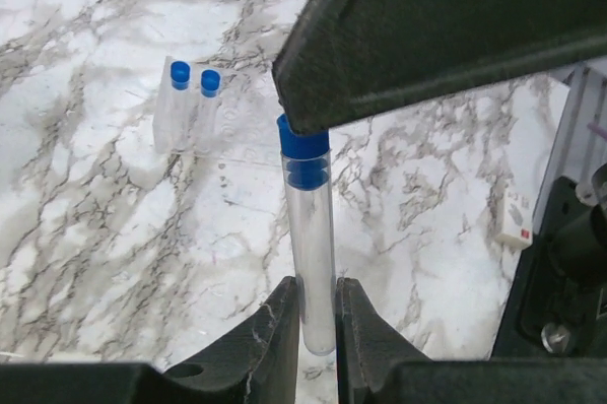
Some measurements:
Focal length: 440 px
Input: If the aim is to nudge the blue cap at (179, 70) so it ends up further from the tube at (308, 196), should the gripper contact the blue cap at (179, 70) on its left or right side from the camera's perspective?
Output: right
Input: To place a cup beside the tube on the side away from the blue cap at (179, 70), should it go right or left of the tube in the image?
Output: right
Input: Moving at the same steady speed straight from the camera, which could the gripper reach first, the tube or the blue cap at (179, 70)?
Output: the tube
